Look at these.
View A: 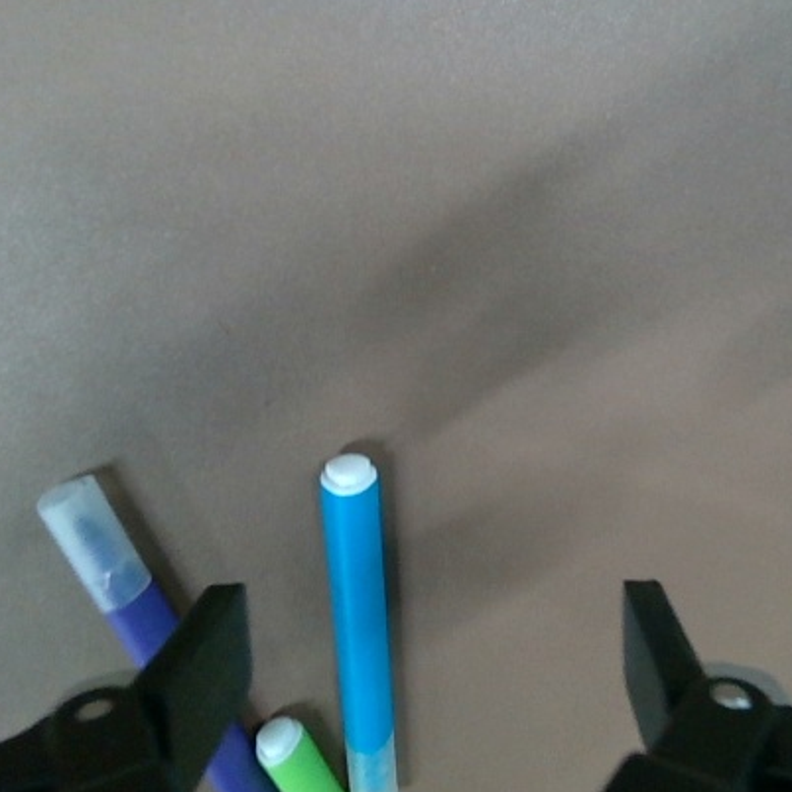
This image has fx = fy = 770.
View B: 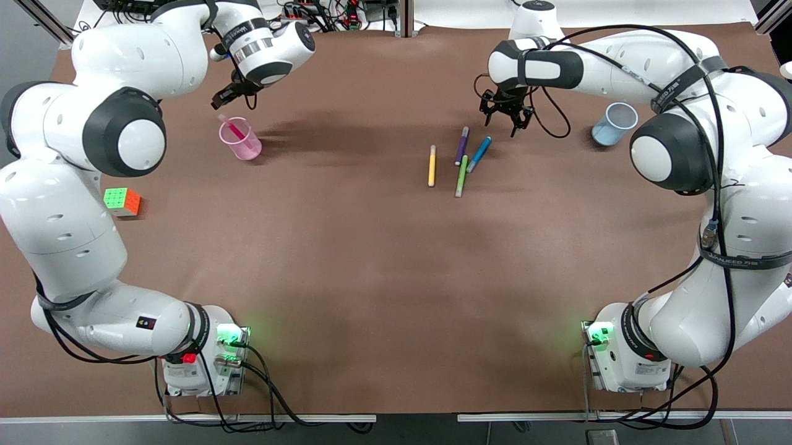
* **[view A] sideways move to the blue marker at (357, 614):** 2.5 cm to the left
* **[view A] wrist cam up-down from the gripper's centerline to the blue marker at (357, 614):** 2.7 cm down
